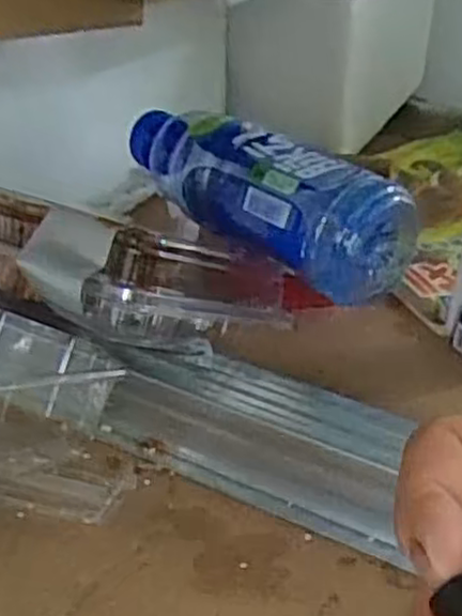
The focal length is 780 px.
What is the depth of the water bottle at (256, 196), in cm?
46.7
